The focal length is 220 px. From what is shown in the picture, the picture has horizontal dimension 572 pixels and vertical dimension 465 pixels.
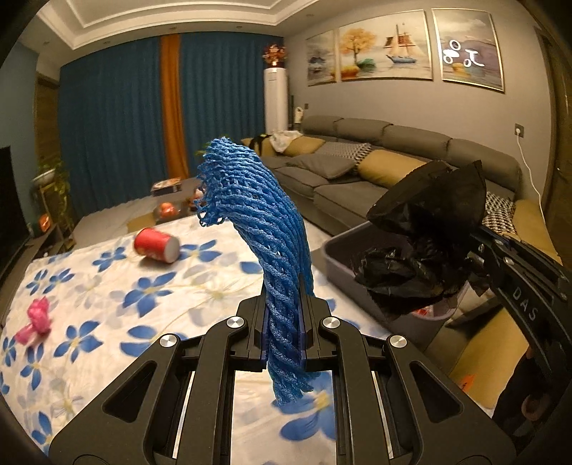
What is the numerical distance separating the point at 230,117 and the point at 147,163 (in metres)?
1.440

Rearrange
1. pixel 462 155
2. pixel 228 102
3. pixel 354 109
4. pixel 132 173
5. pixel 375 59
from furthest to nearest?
pixel 228 102, pixel 132 173, pixel 354 109, pixel 375 59, pixel 462 155

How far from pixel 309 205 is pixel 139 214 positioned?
2.009 meters

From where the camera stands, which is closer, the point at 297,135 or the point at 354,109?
the point at 354,109

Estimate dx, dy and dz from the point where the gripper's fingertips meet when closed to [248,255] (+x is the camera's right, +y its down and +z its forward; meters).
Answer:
(-0.068, 0.019, 0.293)

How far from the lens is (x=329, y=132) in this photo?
94.53 inches

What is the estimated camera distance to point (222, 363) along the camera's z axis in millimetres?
56

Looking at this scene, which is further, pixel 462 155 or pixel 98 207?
pixel 98 207

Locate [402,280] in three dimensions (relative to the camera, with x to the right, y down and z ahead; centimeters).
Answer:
(7.6, 3.3, 12.2)

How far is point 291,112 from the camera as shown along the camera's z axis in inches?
127.83

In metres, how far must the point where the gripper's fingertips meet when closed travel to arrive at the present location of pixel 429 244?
0.114

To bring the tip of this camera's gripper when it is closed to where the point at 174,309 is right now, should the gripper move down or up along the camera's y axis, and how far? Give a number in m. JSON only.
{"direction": "down", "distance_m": 0.092}

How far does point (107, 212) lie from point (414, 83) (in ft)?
13.178

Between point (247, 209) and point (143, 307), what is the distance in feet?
1.026

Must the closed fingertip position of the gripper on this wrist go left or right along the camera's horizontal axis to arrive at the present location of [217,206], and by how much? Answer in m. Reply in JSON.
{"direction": "left", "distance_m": 0.038}

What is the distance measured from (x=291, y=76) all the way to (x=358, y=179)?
2428mm

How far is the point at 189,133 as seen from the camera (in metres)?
2.801

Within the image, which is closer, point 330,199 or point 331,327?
point 331,327

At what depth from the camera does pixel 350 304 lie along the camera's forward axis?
0.305 meters

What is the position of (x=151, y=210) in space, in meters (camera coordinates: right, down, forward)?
(-1.598, -0.214, 2.305)

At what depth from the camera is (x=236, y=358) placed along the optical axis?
0.064 metres

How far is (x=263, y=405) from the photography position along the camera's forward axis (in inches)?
6.88

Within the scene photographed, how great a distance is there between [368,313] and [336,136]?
95.22 inches

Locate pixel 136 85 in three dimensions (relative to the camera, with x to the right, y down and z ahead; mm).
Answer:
(-2073, -2005, 2040)

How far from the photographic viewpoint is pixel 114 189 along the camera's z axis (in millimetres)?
2477

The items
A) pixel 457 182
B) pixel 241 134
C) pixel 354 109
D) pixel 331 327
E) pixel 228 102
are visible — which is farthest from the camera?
pixel 241 134

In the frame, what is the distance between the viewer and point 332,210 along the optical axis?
149.3cm
